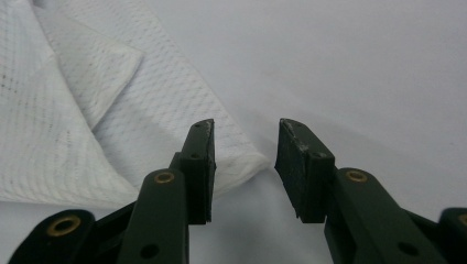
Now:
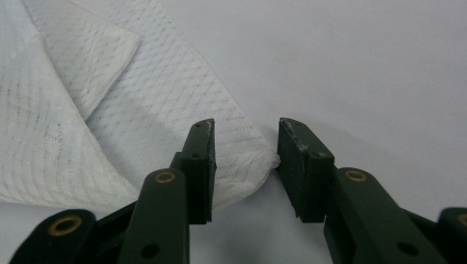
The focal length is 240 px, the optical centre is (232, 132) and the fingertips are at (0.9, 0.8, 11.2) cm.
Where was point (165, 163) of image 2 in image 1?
[165, 165]
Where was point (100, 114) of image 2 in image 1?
[107, 125]
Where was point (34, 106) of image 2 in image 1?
[48, 116]
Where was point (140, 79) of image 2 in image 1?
[142, 92]
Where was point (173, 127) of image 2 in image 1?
[172, 135]
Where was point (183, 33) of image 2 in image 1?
[180, 50]
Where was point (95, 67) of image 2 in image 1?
[102, 81]
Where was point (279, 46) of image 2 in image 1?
[269, 59]
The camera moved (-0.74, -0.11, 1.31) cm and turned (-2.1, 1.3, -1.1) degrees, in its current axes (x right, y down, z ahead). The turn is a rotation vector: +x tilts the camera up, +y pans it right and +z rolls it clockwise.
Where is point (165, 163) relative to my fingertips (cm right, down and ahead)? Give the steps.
Same point in image 1: (165, 165)
Lens distortion: small
Corrected for the turn = (165, 165) rotated by (2.1, -1.3, 1.1) degrees = (159, 155)
Disparity in y = 155 - 163 = -8 px, too small to triangulate
Depth: about 10.8 cm
Right of the camera = (x - centre x) * depth / focal length = (165 - 232) * 10.8 / 240 = -3.0 cm
Down from the camera = (y - centre y) * depth / focal length = (163 - 132) * 10.8 / 240 = 1.4 cm
Offset = (right, down, depth) - fingertips = (-3.0, 1.4, 10.8) - (0.9, 0.8, 11.2) = (-3.9, 0.6, -0.4) cm
If I closed now, would that point be between the fingertips? maybe
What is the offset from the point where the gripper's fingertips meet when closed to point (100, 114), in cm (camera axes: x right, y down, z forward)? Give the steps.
Same point in image 1: (107, 125)
Lens distortion: small
Corrected for the turn = (107, 125) rotated by (2.1, -1.3, 1.1) degrees = (100, 114)
Disparity in x = 100 - 100 = 0 px, too small to triangulate
Depth: about 13.2 cm
Right of the camera = (x - centre x) * depth / focal length = (100 - 232) * 13.2 / 240 = -7.3 cm
Down from the camera = (y - centre y) * depth / focal length = (114 - 132) * 13.2 / 240 = -1.0 cm
Offset = (right, down, depth) - fingertips = (-7.3, -1.0, 13.2) - (0.9, 0.8, 11.2) = (-8.2, -1.8, 2.0) cm
If I closed now, would that point be between the fingertips? no
